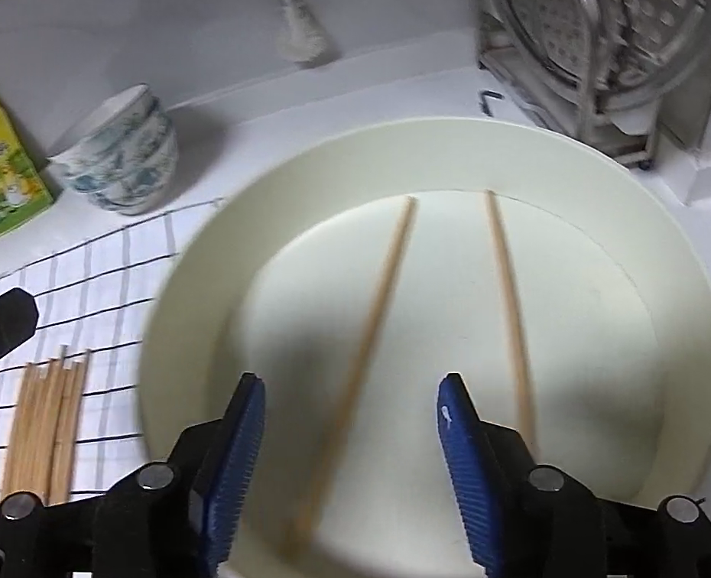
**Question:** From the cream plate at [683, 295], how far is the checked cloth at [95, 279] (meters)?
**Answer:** The 3D distance between the cream plate at [683, 295] and the checked cloth at [95, 279] comes to 0.445 m.

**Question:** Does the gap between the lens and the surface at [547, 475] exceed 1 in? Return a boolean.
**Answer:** true

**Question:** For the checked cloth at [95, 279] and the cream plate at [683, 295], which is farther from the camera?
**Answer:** Comparing the checked cloth at [95, 279] with the cream plate at [683, 295], the object at greater depth is the checked cloth.

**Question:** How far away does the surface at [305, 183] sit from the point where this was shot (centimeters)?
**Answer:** Seen from the camera, the surface at [305, 183] lies at a depth of 30.8 cm.

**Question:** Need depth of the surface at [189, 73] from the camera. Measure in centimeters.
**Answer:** The camera is separated from the surface at [189, 73] by 45.1 cm.

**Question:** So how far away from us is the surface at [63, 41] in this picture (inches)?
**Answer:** The distance between the lens and the surface at [63, 41] is 15.1 in.

